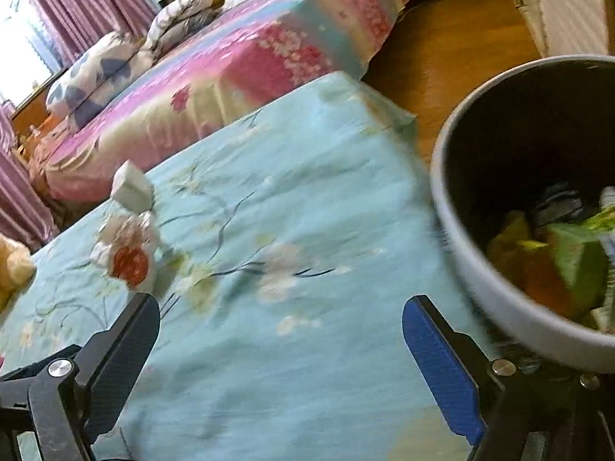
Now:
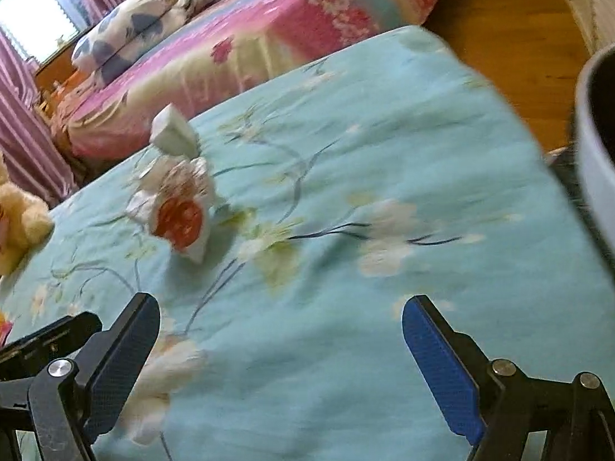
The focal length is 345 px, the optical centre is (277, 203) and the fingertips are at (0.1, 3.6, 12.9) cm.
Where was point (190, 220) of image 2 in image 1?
[139, 264]
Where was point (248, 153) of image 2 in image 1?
[190, 204]
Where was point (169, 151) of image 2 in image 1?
[126, 205]
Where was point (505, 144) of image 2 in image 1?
[384, 185]
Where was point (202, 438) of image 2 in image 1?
[147, 429]
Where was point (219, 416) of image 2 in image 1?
[158, 412]
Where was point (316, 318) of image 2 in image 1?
[224, 335]
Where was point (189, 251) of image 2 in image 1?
[140, 288]
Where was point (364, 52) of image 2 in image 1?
[288, 105]
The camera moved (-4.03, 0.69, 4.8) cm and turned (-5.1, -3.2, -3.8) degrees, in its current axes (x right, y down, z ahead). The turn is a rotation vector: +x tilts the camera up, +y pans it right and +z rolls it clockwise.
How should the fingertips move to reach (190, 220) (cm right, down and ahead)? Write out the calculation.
Same point in image 1: (139, 264)
Lens distortion: too large to triangulate
Depth by eye ≈ 20.2 cm
Right of the camera = (x − centre x) × depth ÷ focal length = (190 − 277) × 20.2 ÷ 345 = -5.1 cm
Down from the camera = (y − centre y) × depth ÷ focal length = (220 − 203) × 20.2 ÷ 345 = 1.0 cm
Offset = (right, down, depth) − fingertips = (-5.1, 1.0, 20.2) − (0.1, 3.6, 12.9) = (-5.2, -2.6, 7.3) cm
Between the fingers? no
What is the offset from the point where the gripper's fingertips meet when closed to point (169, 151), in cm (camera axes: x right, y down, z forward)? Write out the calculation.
Same point in image 1: (126, 205)
Lens distortion: too large to triangulate
Depth by eye ≈ 30.7 cm
Right of the camera ≈ -10.0 cm
Down from the camera ≈ -4.8 cm
Offset = (right, down, depth) − fingertips = (-10.0, -4.8, 30.7) − (0.1, 3.6, 12.9) = (-10.1, -8.4, 17.8) cm
Between the fingers? no
